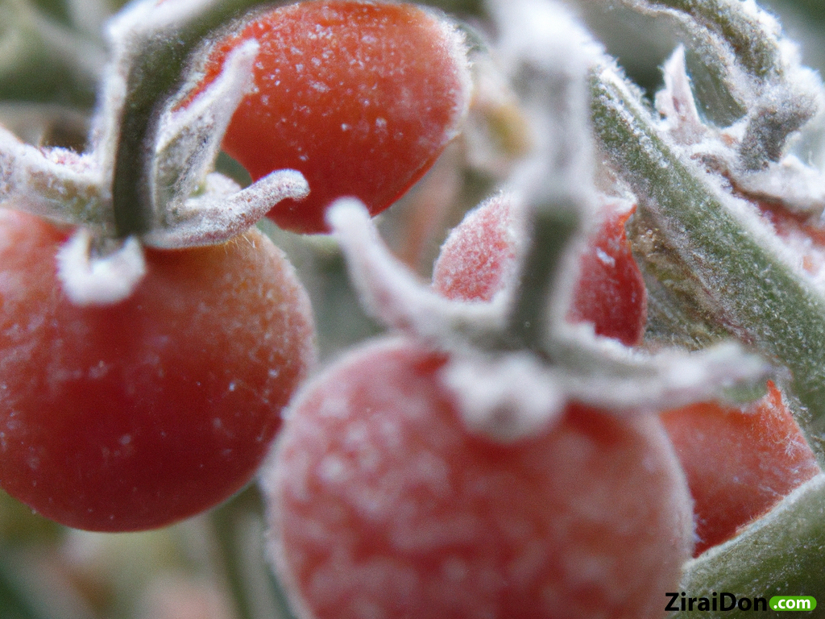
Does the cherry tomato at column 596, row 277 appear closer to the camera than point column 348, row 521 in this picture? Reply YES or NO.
NO.

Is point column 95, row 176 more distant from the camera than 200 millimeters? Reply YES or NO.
NO.

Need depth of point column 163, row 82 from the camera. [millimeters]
113

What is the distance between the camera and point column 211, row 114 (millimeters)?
119

